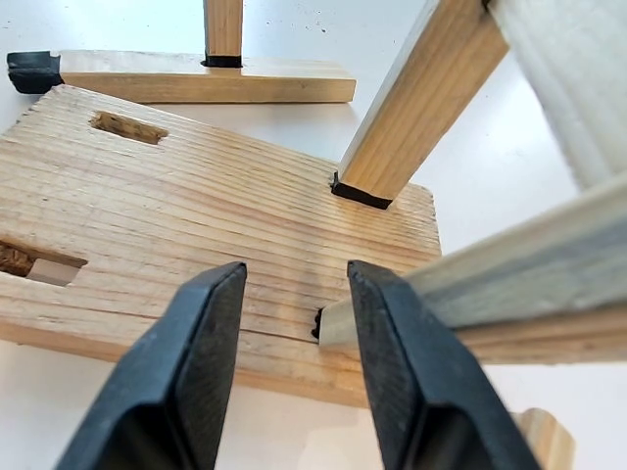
- camera range to the board @ column 177, row 206: 13.7 cm.
- 3D dist point column 183, row 138 to the board @ column 177, row 206: 4.8 cm.
- camera range gap point column 183, row 138 over point column 555, row 21: 9.3 cm.
- distance from camera to point column 112, row 39: 23.7 cm.
- point column 105, row 390 distance from viewpoint: 5.5 cm.
- measured depth of point column 94, row 136: 14.7 cm.
- distance camera to point column 49, row 235: 11.4 cm.
